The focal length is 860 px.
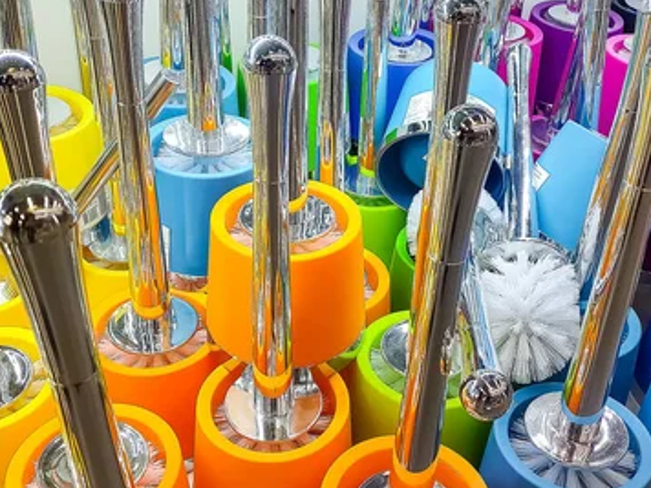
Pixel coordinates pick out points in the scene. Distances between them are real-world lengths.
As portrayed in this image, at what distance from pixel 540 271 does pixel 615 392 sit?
8 cm

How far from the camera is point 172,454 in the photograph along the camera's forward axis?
1.05 ft

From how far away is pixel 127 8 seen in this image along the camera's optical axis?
0.28m

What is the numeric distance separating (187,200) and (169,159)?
24mm

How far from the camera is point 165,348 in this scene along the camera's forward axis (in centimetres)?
37

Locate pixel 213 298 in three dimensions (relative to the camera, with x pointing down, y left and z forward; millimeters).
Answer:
(21, 44, 341)

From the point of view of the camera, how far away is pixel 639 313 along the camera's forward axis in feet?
1.66

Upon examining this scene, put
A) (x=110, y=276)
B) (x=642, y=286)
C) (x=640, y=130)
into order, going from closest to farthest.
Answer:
(x=640, y=130) < (x=110, y=276) < (x=642, y=286)

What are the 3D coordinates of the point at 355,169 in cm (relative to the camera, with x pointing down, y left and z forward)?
(-4, -2, 46)

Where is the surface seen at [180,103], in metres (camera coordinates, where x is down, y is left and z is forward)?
(-0.07, 0.07, 0.45)

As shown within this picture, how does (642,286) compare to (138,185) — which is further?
(642,286)

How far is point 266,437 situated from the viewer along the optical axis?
33cm

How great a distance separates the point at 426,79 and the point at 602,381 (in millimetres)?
187

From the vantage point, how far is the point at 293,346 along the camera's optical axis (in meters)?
0.34

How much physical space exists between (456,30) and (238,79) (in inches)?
8.2

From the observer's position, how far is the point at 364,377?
36cm

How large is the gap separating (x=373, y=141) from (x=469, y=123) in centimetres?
23

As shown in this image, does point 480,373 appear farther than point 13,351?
No

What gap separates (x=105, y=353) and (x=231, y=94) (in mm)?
161

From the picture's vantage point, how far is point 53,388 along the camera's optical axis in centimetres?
21

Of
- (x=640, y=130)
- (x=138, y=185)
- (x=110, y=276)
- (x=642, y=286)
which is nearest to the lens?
(x=640, y=130)

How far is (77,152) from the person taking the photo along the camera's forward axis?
40cm
